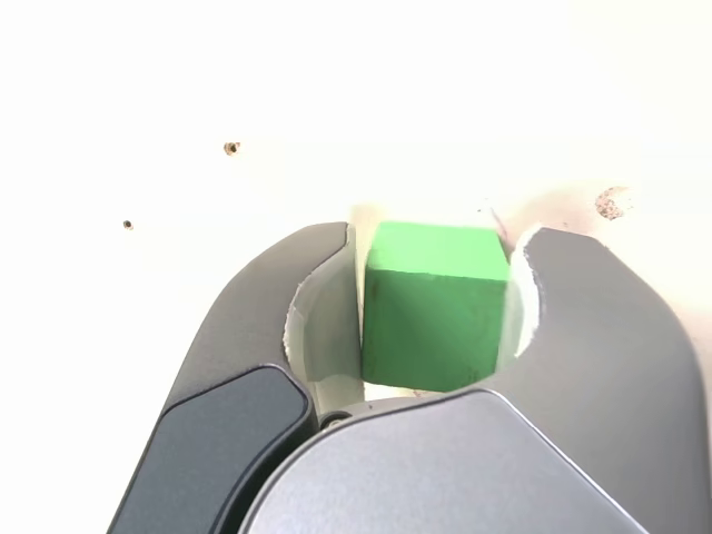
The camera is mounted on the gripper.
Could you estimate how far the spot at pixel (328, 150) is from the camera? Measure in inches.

Roughly 6 in

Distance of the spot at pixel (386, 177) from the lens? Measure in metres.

Roughly 0.14 m

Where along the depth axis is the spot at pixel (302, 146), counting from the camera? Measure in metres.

Roughly 0.14 m

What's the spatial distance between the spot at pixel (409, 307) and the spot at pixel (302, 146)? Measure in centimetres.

Roughly 7 cm

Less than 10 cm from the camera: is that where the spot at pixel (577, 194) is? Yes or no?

No

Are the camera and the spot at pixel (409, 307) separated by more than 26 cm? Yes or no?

No

